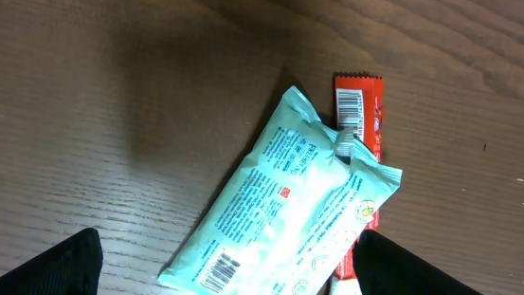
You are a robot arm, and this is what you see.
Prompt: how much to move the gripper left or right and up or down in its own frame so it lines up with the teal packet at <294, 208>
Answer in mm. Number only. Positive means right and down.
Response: (37, 33)

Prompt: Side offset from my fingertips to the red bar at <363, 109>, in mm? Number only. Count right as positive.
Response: 82

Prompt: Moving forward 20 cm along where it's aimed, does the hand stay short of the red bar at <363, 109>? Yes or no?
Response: no

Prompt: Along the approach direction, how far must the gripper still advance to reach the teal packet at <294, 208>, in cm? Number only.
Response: 5.9

